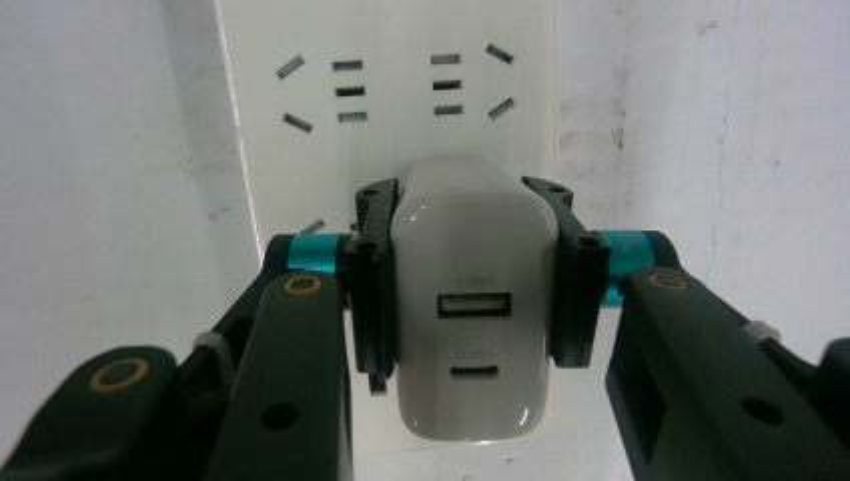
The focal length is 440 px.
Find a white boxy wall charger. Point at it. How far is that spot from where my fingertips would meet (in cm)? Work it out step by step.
Where the fingertips would meet: pixel (458, 273), depth ≈ 11.2 cm
White boxy wall charger: pixel (474, 223), depth ≈ 7.9 cm
Ahead = object depth − fingertip depth = 7.9 − 11.2 = -3.3 cm
Right of the fingertips ≈ 0.0 cm
Down from the fingertips ≈ -1.2 cm
Straight-line distance = √(ahead² + right² + down²) = √((-3.3)² + 0.0² + (-1.2)²) = 3.5 cm
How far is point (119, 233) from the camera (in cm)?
14.3
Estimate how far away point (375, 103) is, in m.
0.110
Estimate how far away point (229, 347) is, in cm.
7.4
